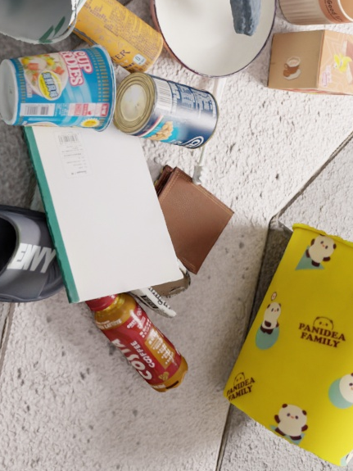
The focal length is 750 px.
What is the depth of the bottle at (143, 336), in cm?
93.9
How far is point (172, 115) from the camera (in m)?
0.86
